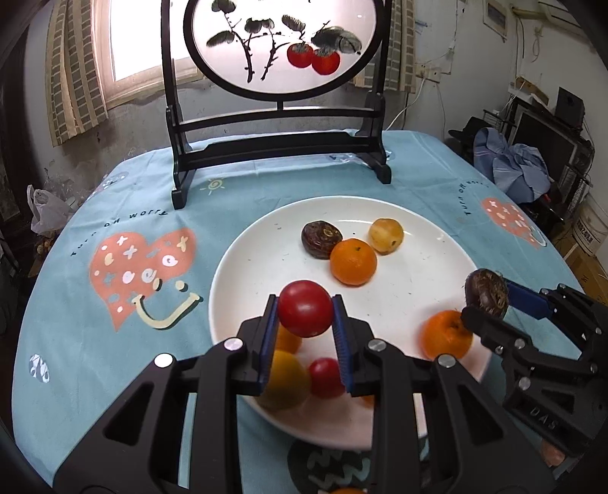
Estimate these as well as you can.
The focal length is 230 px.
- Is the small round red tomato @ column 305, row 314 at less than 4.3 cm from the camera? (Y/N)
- N
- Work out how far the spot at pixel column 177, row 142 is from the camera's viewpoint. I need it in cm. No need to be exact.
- 30 cm
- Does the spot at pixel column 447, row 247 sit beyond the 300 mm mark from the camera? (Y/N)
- N
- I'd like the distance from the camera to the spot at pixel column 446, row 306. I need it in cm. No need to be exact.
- 20 cm
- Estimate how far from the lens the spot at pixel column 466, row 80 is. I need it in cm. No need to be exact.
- 82 cm
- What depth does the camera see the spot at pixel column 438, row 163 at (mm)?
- 433 mm
